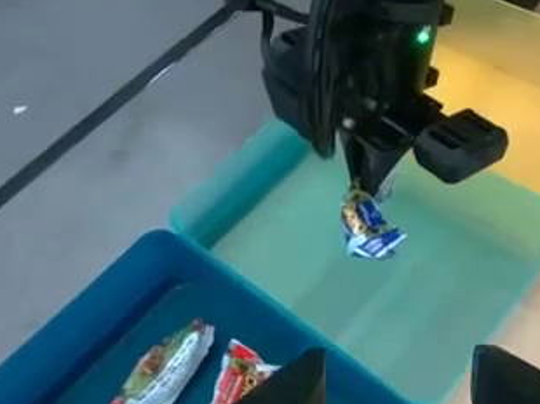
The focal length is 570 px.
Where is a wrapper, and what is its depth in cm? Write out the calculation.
Pixel: (375, 232)
Opposite edges: (343, 205), (387, 254)
Apparent size = sqrt((387 - 343)**2 + (254 - 205)**2) = 66 px
Real size ~ 5.3 cm
Distance = focal length * real size / apparent size = 570 * 5.3 / 66 = 45.8 cm
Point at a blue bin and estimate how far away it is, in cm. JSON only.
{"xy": [67, 397], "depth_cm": 43.5}
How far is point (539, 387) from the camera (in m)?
0.084
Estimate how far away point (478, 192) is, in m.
0.459
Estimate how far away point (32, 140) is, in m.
1.857
